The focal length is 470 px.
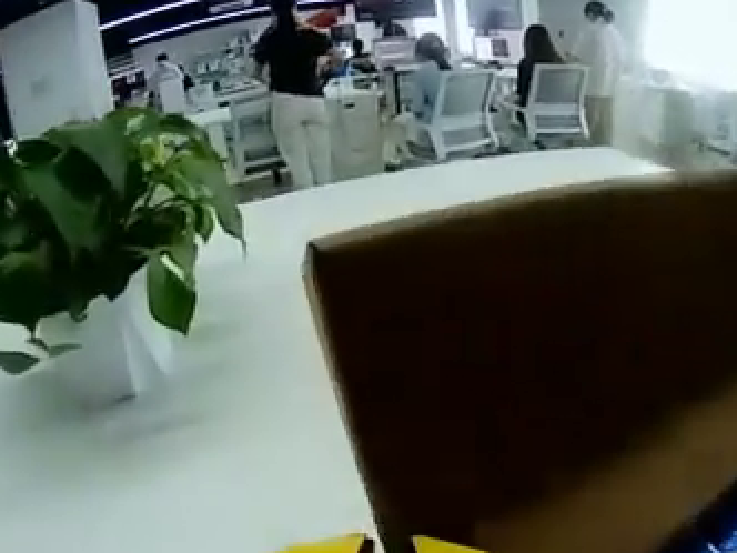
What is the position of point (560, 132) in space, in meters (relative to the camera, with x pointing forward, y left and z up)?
(2.887, -1.283, 1.004)

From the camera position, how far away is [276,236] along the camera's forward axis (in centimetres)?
79.2

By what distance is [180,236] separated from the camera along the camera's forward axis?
0.423 metres

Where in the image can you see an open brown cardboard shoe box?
(613, 376)

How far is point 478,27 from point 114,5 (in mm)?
4708

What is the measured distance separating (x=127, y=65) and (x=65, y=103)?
146.8 cm

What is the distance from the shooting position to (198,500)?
32.4 centimetres

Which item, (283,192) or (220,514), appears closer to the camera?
(220,514)

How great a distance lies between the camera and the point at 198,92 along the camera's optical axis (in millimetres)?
4824

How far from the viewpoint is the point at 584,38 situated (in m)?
2.904

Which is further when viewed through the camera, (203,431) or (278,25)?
(278,25)

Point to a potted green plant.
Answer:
(81,243)

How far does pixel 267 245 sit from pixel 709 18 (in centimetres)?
496.4

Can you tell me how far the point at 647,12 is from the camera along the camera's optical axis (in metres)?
3.816

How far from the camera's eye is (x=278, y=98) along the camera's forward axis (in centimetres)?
256.7

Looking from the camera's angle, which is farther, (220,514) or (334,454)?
(334,454)

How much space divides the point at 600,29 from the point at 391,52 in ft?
5.117

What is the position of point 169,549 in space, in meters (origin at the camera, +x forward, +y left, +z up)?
(0.282, 0.151, -0.198)

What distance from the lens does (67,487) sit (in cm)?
33.7
